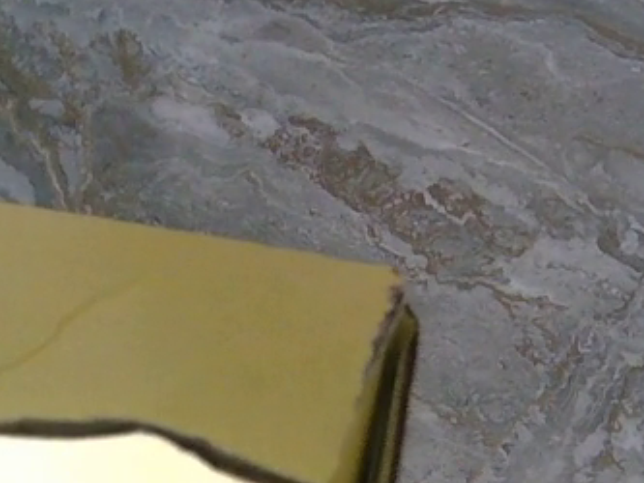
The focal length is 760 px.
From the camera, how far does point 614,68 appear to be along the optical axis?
0.349 meters

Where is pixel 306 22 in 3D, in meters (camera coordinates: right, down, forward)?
(-0.007, -0.100, 0.363)

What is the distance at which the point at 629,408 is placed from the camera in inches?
11.30

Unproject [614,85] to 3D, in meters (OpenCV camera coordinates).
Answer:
(0.133, -0.070, 0.345)

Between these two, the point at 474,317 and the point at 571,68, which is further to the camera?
the point at 571,68

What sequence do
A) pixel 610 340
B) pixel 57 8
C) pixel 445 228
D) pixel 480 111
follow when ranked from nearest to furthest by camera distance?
pixel 610 340
pixel 445 228
pixel 480 111
pixel 57 8

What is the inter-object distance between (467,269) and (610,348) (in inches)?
2.61

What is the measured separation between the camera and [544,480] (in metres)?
0.277

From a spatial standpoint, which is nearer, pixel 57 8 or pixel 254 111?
pixel 254 111

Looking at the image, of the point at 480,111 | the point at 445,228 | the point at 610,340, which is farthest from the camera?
the point at 480,111

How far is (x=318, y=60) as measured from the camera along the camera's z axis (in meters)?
0.354

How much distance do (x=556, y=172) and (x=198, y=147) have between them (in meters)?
0.156

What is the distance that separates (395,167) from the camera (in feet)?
1.090

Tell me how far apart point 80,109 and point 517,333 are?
213 millimetres

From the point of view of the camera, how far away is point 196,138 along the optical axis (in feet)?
1.117

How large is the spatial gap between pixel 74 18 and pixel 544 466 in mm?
287

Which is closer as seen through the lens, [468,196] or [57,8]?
[468,196]

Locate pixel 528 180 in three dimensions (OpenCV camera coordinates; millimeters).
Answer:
(90, -26, 328)

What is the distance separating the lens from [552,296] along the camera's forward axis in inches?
12.07

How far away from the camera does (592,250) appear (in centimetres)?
31.4

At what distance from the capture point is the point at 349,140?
338 millimetres

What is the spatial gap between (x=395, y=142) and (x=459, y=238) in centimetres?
5.3

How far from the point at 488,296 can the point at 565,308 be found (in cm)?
3.2
